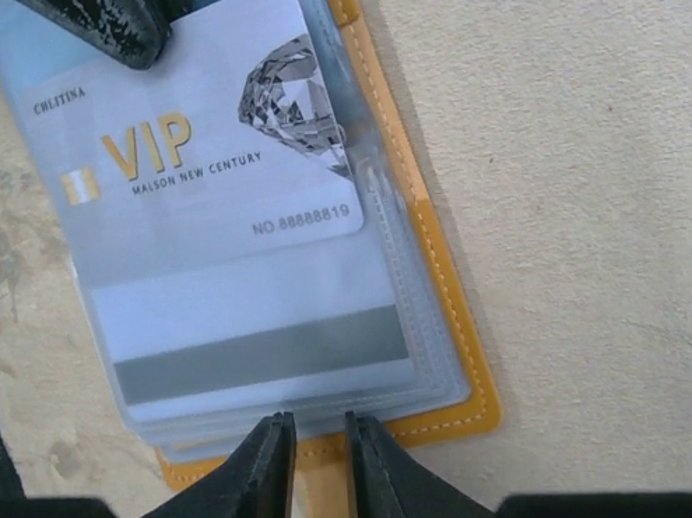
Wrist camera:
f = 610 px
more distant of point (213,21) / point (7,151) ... Point (7,151).
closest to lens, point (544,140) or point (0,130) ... Point (544,140).
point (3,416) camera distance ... 20.0 cm.
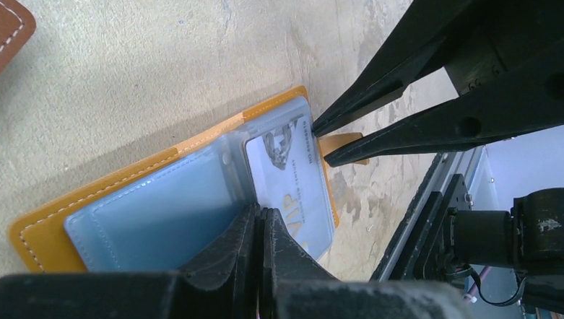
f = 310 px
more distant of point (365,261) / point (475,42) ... Point (365,261).
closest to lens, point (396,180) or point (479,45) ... Point (479,45).
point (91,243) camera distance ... 10.5 cm.
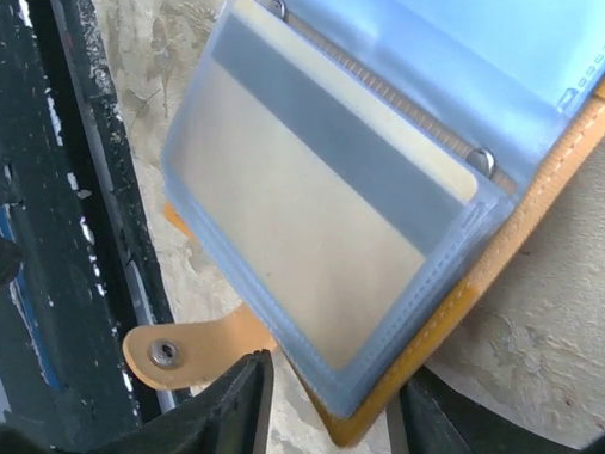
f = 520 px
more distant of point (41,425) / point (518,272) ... Point (41,425).
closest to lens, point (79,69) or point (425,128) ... Point (425,128).
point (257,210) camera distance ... 13.3 cm.
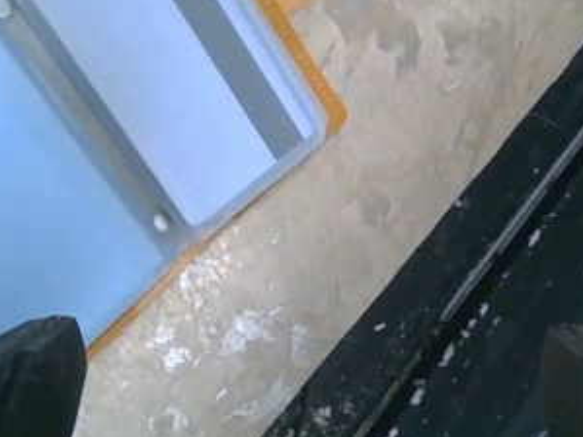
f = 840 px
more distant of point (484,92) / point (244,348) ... Point (484,92).
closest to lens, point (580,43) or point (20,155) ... Point (20,155).
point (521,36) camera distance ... 35.7 cm.
